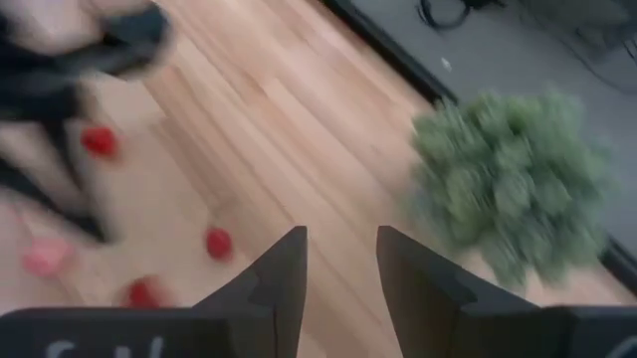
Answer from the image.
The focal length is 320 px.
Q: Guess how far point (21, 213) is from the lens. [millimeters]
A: 244 millimeters.
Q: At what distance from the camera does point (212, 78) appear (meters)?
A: Depth: 0.337 meters.
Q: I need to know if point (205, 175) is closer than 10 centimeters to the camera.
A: no
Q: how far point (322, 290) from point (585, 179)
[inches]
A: Looks like 7.7 inches.
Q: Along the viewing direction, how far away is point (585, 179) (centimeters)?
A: It's 19.6 centimeters away.
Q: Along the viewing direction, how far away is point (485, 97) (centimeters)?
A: Its depth is about 24.0 centimeters.
